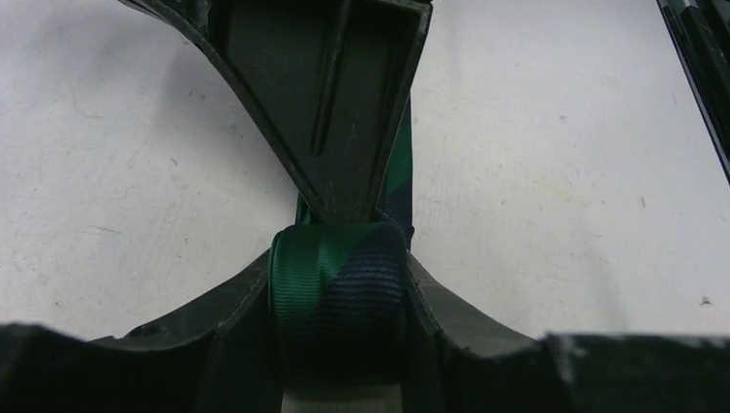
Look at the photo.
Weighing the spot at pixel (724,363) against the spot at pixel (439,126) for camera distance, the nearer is the spot at pixel (724,363).
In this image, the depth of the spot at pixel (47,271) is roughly 13.4 cm.
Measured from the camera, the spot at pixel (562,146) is 21.4 cm away.
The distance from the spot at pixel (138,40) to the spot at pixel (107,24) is 1.8 cm.
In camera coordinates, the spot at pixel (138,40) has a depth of 19.5 cm.
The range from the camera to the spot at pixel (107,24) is 19.6 cm.
